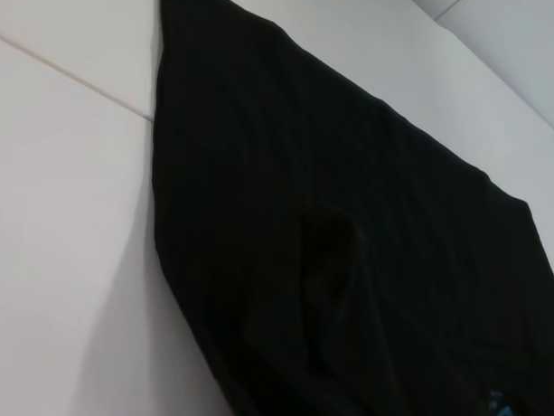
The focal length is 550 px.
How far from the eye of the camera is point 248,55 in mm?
413

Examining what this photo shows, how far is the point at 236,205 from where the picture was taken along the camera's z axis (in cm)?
31.3

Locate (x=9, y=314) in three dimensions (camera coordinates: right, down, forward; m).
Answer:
(-0.097, 0.039, 0.200)

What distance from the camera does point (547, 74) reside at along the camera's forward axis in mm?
1007

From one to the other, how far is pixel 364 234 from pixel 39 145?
0.744 feet

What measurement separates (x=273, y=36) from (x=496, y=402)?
32.8 centimetres

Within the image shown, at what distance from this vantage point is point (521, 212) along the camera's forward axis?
65.4 cm

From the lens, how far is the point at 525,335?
49.5 centimetres

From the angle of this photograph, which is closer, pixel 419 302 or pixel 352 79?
pixel 419 302

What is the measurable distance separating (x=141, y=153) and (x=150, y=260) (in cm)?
6.4

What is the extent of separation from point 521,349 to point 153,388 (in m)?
0.364

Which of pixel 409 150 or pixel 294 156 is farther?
pixel 409 150

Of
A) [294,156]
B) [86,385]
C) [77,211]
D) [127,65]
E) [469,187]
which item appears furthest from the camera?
[469,187]

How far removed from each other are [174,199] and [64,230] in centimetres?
6.4

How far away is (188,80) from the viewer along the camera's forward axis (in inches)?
13.69

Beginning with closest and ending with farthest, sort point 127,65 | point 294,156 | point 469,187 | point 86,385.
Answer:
point 86,385 < point 127,65 < point 294,156 < point 469,187

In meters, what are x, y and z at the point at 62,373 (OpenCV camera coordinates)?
(-0.079, 0.061, 0.202)

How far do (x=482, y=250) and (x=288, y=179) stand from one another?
0.835ft

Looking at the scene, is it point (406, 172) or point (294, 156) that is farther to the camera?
point (406, 172)

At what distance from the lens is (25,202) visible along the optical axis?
0.749 ft

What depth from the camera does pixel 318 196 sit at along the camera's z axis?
0.378 m

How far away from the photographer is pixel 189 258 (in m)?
0.267

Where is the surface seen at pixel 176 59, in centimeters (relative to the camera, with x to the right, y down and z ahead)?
(-6.4, -9.5, 35.2)
